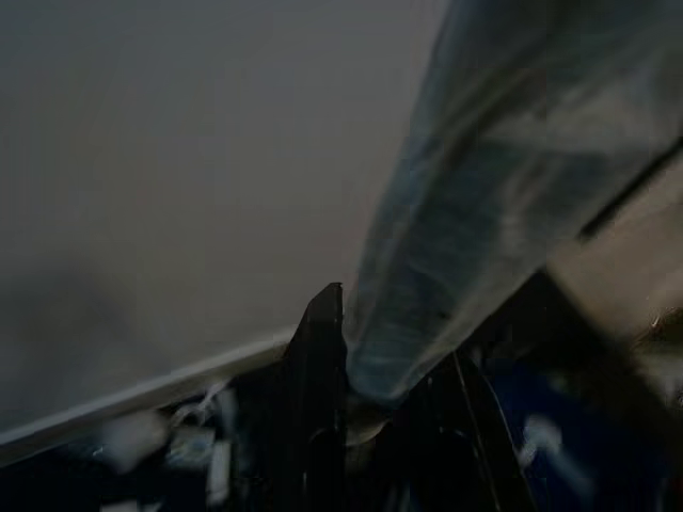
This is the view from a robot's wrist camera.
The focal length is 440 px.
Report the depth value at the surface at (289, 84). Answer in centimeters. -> about 25.1 centimeters
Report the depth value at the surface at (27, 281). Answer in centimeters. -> about 29.1 centimeters
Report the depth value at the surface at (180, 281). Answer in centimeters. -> about 36.5 centimeters
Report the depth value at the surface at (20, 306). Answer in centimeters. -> about 30.8 centimeters
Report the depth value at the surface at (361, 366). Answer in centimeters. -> about 6.7 centimeters
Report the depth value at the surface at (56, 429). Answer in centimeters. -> about 47.1 centimeters
